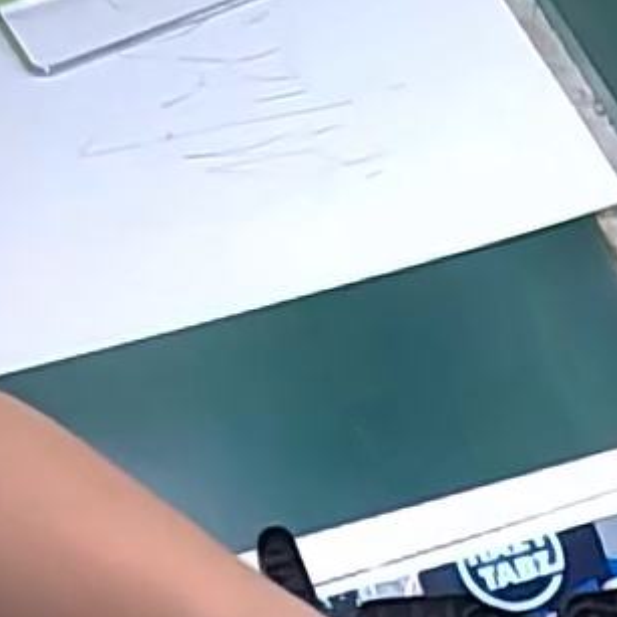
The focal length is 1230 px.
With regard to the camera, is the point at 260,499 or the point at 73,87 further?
the point at 73,87

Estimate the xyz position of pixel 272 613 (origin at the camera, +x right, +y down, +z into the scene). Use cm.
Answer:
(-1.0, 8.3, 33.4)

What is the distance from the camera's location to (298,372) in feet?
1.686

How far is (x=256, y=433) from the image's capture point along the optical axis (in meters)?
0.494

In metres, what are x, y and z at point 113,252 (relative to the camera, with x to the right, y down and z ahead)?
(-0.102, -0.030, 0.643)

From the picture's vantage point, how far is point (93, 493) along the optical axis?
1.205ft

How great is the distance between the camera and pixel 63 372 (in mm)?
517

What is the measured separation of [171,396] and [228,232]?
13.2 centimetres

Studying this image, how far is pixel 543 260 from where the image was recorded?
55.7 centimetres

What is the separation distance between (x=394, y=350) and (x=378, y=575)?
101 millimetres

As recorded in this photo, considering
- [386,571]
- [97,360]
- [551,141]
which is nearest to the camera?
[386,571]

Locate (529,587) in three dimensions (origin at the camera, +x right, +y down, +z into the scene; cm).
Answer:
(8.3, 10.5, 46.5)

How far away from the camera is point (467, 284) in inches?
21.46

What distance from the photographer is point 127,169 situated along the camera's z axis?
0.588m

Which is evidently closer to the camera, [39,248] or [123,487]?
[123,487]

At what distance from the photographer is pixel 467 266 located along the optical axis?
0.552 m

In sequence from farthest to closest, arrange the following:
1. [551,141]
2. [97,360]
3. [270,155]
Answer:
[551,141], [270,155], [97,360]

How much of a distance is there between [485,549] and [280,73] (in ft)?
0.867

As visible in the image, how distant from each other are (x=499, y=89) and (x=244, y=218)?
22.1 centimetres

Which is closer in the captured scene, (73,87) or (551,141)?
(73,87)

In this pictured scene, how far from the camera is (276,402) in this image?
0.503m

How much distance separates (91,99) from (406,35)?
197 millimetres

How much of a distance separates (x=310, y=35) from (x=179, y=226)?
0.393ft
